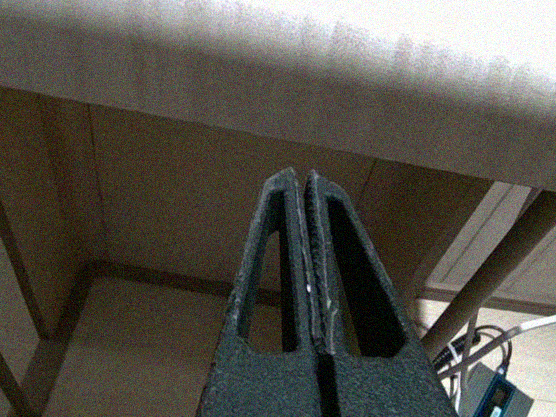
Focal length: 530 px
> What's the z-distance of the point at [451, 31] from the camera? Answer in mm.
Roughly 183 mm
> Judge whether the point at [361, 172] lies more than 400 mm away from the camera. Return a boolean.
True
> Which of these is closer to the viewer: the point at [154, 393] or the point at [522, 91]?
The point at [522, 91]
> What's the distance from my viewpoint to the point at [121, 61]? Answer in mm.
Roughly 190 mm
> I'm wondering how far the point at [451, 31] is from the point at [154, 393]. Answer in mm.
Roughly 722 mm
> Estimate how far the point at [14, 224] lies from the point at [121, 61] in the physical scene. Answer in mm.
Roughly 484 mm
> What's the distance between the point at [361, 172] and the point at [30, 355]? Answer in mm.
Roughly 560 mm
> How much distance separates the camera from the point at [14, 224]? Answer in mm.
Roughly 599 mm
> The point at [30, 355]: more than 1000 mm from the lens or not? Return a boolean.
False
